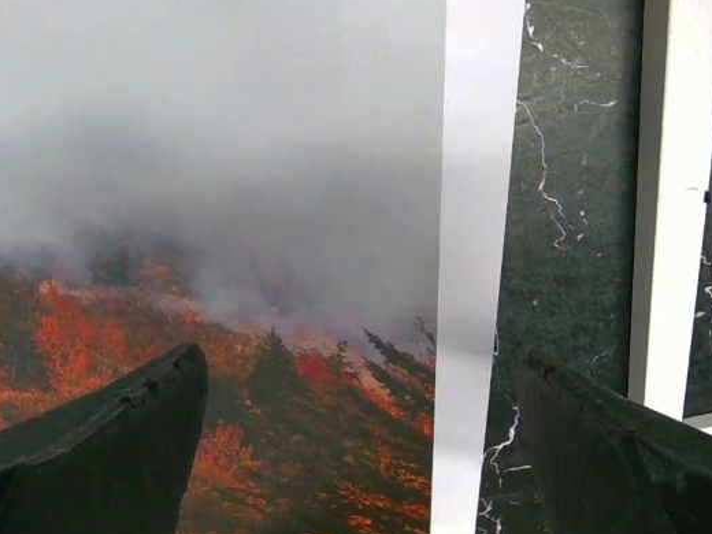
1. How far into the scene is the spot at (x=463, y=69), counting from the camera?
17.3 centimetres
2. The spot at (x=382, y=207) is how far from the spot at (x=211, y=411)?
10.8 centimetres
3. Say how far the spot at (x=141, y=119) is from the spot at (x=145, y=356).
8.9 centimetres
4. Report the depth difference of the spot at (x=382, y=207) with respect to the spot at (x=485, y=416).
-4.9 centimetres
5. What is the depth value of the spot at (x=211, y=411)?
23.3 centimetres
